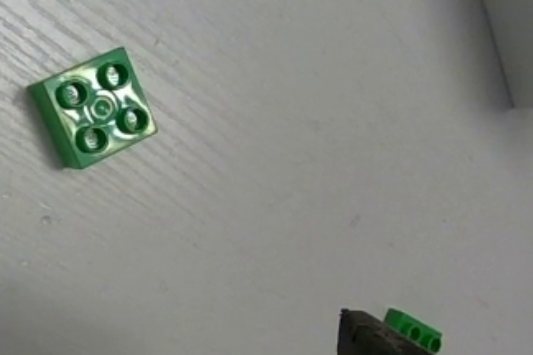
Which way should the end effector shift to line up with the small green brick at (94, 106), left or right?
My answer: left.

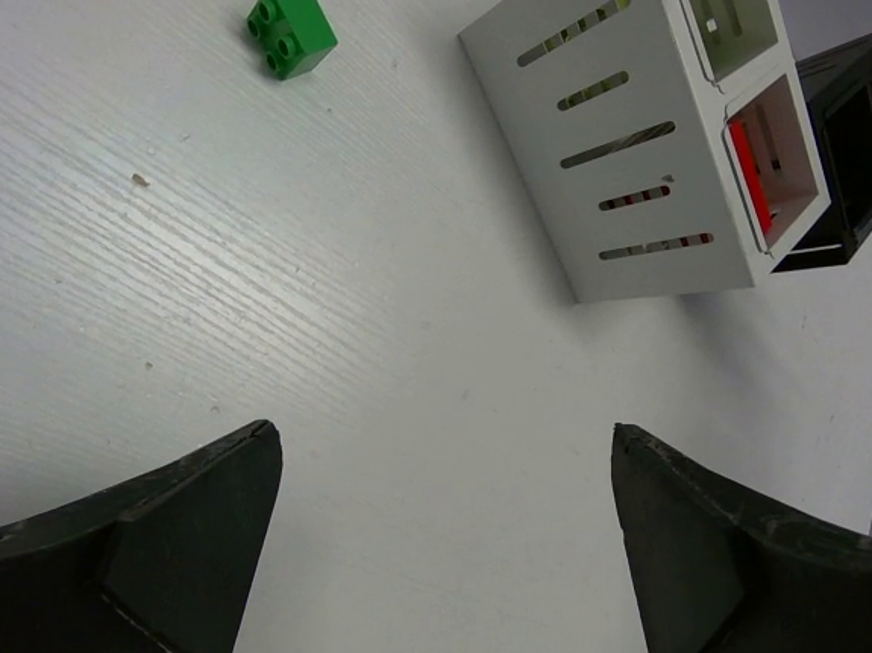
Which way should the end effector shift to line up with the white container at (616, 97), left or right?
My answer: right.

